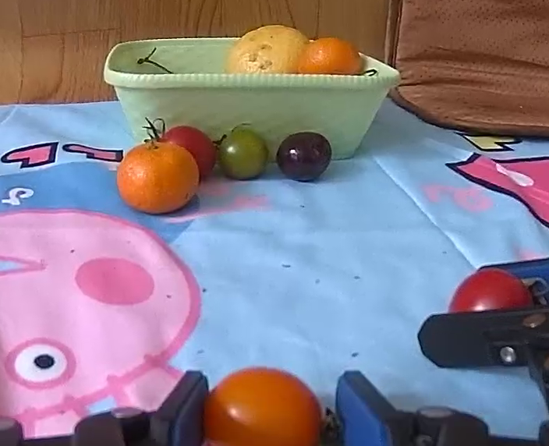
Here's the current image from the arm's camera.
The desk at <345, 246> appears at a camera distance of 9.9 inches.
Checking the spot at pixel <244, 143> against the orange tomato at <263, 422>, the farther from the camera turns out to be the spot at pixel <244, 143>.
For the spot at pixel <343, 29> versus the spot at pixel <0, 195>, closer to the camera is the spot at pixel <0, 195>.
